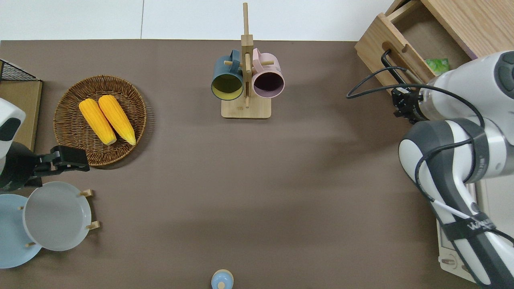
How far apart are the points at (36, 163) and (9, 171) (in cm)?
4.4
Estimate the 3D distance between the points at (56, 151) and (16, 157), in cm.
5.2
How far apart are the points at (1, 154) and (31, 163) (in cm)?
6.1
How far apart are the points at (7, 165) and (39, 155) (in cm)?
5.7
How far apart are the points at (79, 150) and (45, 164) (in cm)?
5.3
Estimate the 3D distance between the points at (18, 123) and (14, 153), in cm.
5.2
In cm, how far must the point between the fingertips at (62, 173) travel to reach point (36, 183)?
4.4
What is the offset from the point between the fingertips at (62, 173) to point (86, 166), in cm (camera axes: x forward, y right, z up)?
-1.3, 5.3, 1.4
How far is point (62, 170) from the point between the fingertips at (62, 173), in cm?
7.7
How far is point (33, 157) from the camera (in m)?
0.410
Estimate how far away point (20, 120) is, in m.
0.357
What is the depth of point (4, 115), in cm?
34.1
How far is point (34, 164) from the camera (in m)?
0.408
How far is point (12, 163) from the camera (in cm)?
37.1
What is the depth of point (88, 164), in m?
0.512
